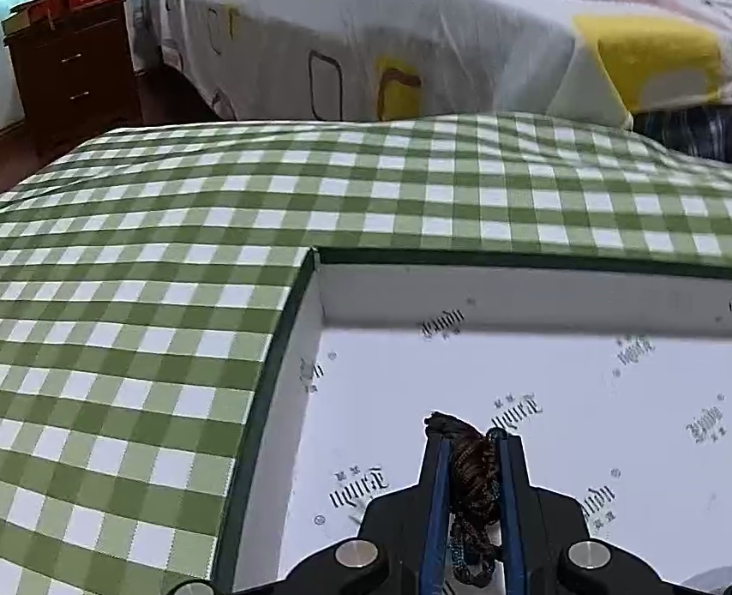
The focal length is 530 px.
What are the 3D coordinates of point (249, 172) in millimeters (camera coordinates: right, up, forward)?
(-70, 72, 300)

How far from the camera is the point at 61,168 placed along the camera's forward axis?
1.313 ft

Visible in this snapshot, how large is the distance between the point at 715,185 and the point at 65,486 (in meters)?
0.362

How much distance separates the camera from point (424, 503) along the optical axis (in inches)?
3.64

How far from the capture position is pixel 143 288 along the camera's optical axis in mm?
237

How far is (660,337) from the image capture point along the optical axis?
0.190 m

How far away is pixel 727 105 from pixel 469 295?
0.484m

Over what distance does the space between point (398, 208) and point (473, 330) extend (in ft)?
0.307

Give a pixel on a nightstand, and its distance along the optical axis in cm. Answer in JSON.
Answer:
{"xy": [75, 63], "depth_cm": 153.6}

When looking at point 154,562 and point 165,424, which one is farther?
point 165,424

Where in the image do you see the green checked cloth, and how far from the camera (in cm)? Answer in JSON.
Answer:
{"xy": [46, 371], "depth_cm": 20.3}

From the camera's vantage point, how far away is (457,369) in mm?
187

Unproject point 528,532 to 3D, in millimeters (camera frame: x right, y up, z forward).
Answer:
(27, -40, 81)

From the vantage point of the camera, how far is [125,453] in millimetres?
171

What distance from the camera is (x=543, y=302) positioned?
0.190 meters

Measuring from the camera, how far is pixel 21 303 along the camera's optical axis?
0.239 metres

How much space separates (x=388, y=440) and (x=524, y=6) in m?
0.388

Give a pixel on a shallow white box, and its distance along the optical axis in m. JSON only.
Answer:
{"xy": [387, 288], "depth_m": 0.196}

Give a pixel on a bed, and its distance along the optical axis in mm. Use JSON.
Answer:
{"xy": [475, 19], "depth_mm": 426}

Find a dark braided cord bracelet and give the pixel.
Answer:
(471, 486)

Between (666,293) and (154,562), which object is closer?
(154,562)

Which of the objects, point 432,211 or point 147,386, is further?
point 432,211
